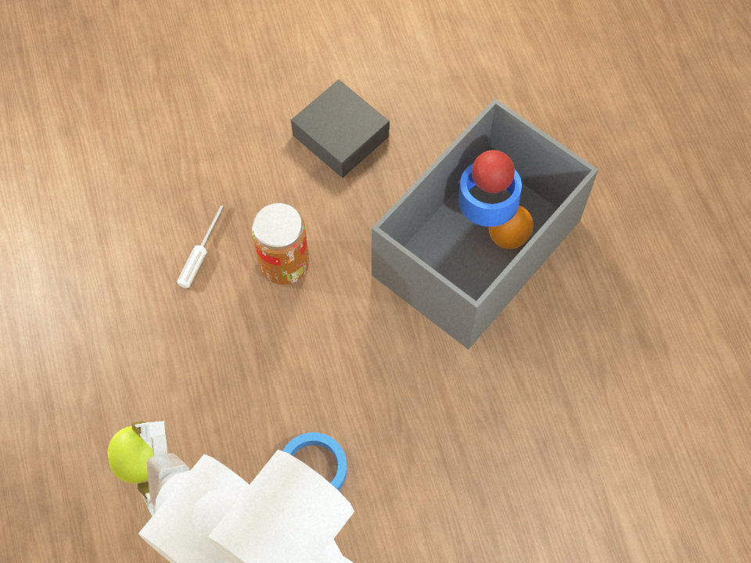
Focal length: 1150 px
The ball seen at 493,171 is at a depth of 1.76 meters.
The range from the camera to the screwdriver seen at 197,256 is 1.86 meters.
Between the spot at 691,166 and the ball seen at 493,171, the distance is 0.41 meters.
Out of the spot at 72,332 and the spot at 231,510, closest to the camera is the spot at 231,510.
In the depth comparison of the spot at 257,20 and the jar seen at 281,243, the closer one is the jar seen at 281,243.
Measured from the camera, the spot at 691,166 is 1.96 meters away.
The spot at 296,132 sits 1.96 meters from the camera.
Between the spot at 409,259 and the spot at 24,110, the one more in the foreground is the spot at 409,259.
